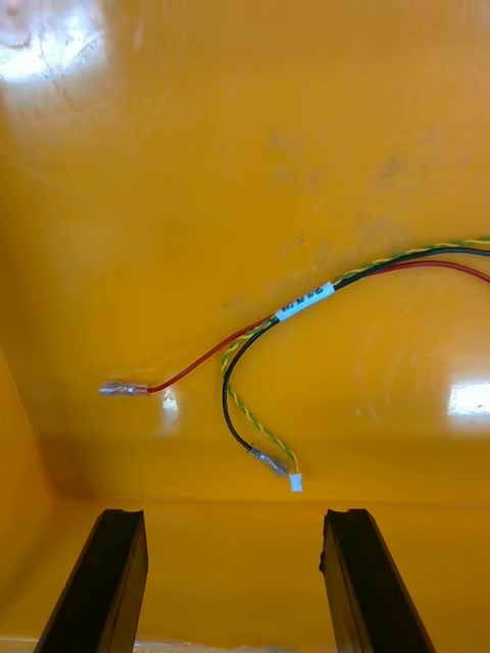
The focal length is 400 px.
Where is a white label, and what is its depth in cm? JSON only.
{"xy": [326, 291], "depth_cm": 14.9}
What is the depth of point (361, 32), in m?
0.116
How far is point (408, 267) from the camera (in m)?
0.145
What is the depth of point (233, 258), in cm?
15.0
